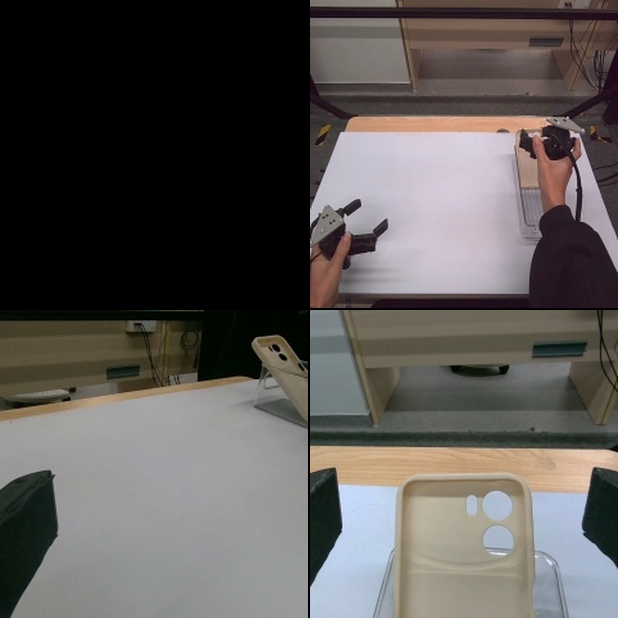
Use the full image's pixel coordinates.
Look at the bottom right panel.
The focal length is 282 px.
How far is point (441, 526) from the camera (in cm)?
17.6
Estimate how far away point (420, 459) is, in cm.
37.7
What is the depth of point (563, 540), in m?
0.25
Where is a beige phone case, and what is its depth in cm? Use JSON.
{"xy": [463, 560], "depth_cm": 17.0}
